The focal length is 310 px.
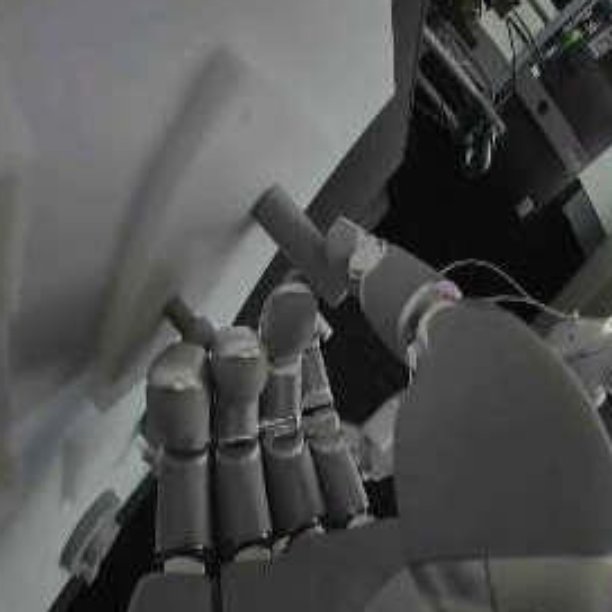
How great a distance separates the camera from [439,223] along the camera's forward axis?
2519mm

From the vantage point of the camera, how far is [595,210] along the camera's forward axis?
204.6 cm

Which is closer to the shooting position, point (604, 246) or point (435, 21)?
point (435, 21)

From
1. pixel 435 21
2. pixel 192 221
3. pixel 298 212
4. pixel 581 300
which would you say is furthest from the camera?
pixel 581 300

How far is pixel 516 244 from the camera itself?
7.526 feet

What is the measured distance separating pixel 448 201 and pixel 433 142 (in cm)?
47.5

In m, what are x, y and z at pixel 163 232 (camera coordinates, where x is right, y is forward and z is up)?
(-0.043, 0.085, 0.018)

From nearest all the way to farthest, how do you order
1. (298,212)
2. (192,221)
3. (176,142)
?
(176,142)
(192,221)
(298,212)

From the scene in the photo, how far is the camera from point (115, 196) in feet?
0.207

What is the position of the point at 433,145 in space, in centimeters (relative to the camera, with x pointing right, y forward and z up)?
(112.4, 250.9, 123.6)

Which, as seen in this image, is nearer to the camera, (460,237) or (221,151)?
(221,151)

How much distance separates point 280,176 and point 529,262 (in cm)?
297.4

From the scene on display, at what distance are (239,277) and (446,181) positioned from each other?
2802 millimetres

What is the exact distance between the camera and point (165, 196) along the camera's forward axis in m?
0.077

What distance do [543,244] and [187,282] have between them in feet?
10.085

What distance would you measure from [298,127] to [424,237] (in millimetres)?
2791

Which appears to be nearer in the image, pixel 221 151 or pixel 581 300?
pixel 221 151

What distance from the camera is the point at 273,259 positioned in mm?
263

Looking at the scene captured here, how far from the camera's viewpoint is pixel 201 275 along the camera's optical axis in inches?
5.00

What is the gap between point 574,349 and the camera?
32.5 cm

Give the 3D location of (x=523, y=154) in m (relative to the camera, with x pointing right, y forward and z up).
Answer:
(0.747, 0.850, 0.468)

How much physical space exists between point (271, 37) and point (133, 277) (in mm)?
66

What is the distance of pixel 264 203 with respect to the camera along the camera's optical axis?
0.411 ft
